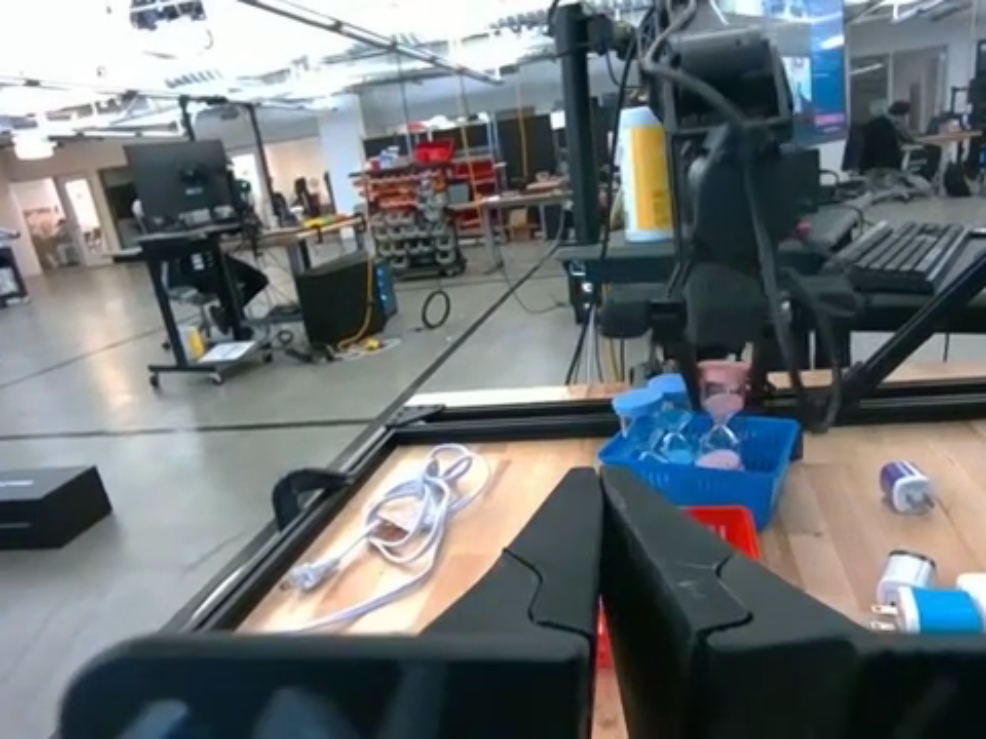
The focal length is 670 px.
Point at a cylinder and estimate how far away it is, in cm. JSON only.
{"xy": [648, 214], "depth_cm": 107.7}
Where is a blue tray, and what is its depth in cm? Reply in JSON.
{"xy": [693, 485], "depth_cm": 53.9}
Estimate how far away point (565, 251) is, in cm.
116.7
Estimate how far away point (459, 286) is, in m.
5.705
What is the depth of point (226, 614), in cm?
49.3
